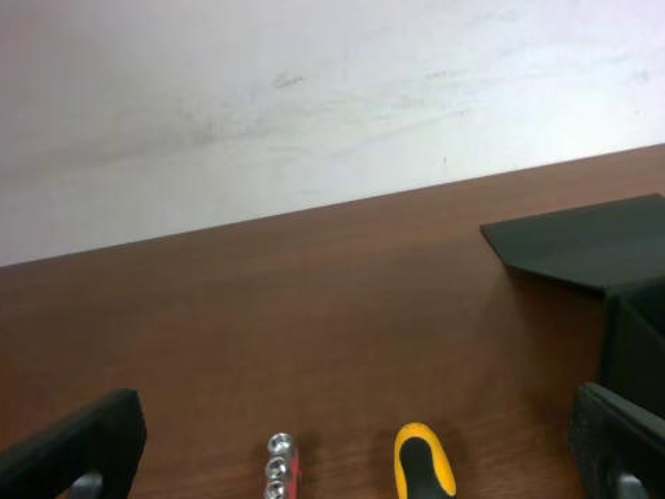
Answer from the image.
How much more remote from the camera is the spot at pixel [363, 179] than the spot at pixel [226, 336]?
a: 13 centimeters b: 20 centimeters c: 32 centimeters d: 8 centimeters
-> b
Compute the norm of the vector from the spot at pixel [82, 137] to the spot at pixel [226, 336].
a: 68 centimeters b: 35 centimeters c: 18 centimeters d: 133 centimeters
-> b
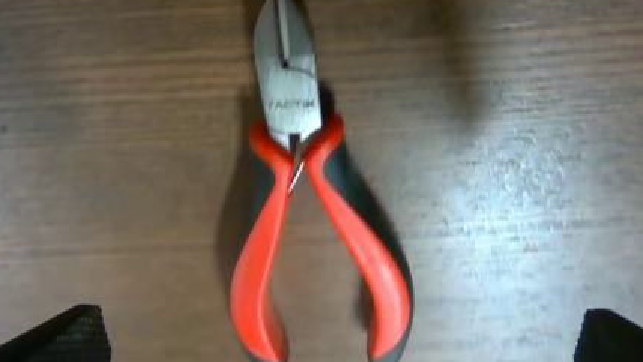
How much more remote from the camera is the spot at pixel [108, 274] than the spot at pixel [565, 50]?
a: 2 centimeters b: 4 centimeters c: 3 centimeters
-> b
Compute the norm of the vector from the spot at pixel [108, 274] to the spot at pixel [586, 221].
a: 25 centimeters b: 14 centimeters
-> b
